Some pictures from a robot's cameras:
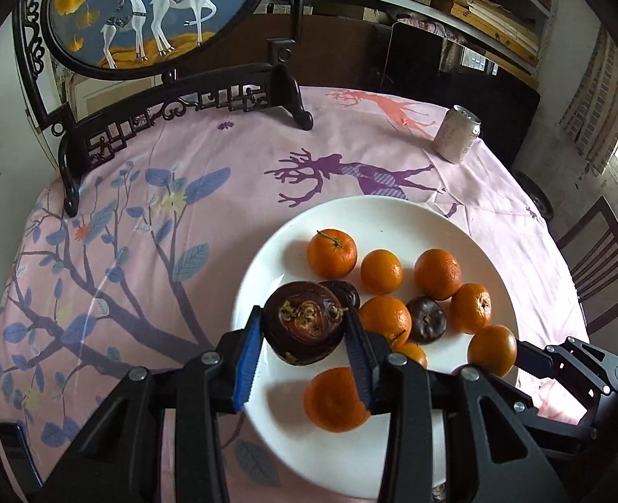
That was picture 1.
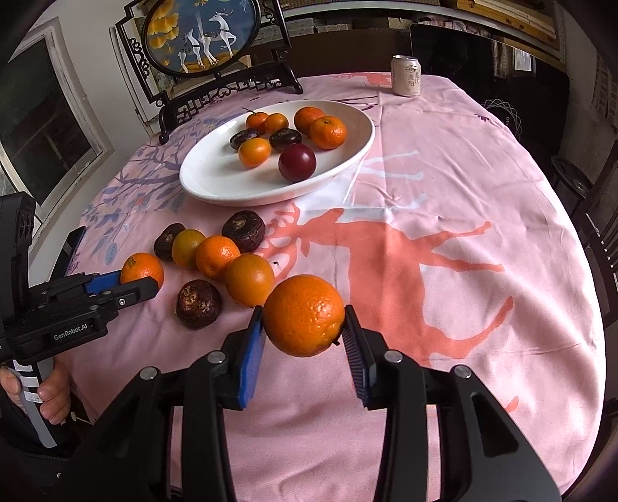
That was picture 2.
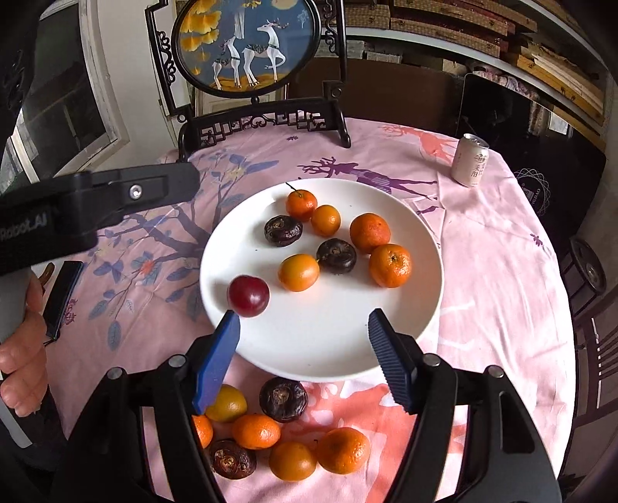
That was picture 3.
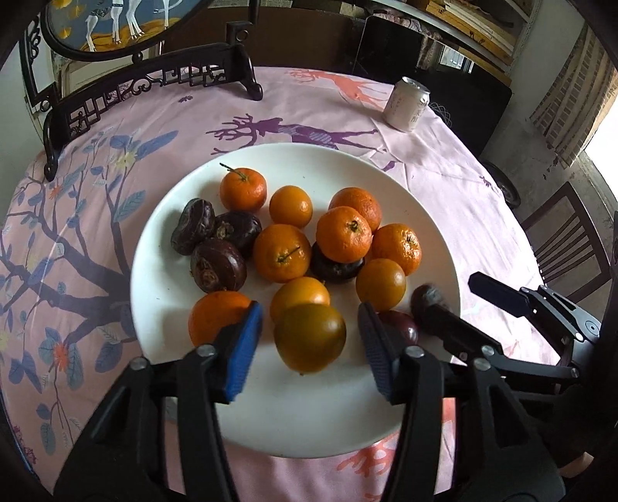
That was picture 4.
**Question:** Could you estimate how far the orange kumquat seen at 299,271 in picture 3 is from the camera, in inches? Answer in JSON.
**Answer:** {"result_in": 8.7}

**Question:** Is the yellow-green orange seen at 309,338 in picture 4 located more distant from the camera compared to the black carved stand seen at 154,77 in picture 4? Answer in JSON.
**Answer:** {"result": false}

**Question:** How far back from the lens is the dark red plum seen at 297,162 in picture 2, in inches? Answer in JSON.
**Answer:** {"result_in": 8.7}

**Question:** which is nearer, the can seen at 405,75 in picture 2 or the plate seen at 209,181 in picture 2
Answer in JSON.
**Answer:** {"result": "plate"}

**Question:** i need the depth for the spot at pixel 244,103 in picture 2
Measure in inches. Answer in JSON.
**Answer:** {"result_in": 19.9}

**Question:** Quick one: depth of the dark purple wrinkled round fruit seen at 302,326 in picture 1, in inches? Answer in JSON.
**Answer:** {"result_in": 4.2}

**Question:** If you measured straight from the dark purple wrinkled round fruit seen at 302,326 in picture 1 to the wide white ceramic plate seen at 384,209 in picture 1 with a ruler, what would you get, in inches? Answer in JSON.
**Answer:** {"result_in": 6.4}

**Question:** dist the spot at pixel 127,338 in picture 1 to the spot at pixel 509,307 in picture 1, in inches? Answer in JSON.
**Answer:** {"result_in": 13.8}

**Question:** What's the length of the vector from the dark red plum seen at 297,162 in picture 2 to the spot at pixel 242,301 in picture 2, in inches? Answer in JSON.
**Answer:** {"result_in": 5.5}

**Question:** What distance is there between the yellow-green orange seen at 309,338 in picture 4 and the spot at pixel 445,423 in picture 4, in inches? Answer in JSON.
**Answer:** {"result_in": 6.3}

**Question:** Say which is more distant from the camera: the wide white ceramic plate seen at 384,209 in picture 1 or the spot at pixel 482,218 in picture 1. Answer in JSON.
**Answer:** {"result": "spot at pixel 482,218 in picture 1"}

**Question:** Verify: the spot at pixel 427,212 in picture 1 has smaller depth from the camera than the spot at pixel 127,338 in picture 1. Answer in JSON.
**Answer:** {"result": false}

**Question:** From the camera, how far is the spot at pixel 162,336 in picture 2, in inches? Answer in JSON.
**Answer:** {"result_in": 6.6}

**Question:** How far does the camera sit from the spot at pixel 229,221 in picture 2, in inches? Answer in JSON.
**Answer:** {"result_in": 8.2}

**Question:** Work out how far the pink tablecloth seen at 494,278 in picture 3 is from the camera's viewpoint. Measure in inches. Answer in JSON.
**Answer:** {"result_in": 9.0}

